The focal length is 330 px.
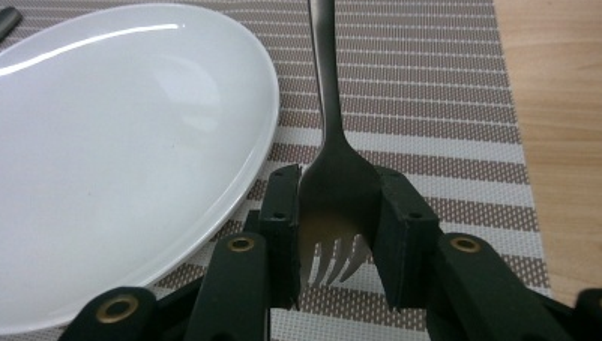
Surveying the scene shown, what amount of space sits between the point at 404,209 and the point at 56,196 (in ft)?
0.571

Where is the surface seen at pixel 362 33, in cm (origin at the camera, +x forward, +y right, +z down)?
(21.0, 4.0, -8.9)

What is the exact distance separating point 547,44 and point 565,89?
0.036 m

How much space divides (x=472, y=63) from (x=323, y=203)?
0.511ft

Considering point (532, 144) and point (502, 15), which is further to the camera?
point (502, 15)

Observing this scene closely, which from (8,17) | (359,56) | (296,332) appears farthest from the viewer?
(8,17)

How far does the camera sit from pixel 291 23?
22.3cm

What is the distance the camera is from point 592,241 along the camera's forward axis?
0.425ft

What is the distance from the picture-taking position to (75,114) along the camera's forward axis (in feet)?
0.638

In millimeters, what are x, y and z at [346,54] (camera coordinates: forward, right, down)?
(201, 28, -72)

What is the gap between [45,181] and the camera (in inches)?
6.79

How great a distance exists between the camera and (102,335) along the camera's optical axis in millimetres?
51

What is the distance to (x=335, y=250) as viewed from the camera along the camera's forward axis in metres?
0.088

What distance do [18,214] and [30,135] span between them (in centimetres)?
5.2

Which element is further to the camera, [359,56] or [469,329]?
[359,56]

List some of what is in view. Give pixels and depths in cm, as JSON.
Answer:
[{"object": "striped placemat", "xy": [440, 87], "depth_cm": 18.0}, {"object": "dark metal fork", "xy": [334, 152], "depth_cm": 8.5}]

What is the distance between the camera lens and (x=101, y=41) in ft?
0.711

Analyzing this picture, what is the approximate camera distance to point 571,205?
13.8 centimetres
